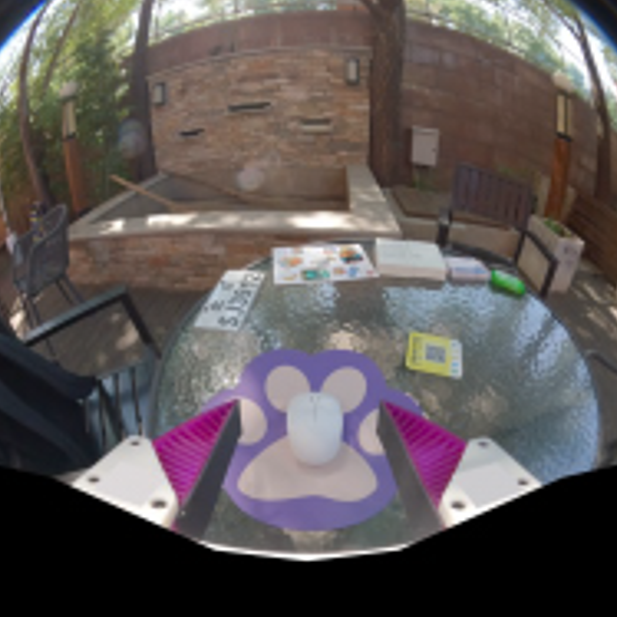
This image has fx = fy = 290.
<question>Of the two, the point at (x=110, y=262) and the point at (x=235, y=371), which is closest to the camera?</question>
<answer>point at (x=235, y=371)</answer>
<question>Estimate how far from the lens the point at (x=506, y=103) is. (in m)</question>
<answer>2.15</answer>
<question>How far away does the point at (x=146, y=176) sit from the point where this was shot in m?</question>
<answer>3.02</answer>
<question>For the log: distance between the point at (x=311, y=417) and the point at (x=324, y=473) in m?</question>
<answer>0.07</answer>
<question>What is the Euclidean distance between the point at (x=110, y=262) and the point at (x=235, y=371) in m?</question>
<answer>1.92</answer>
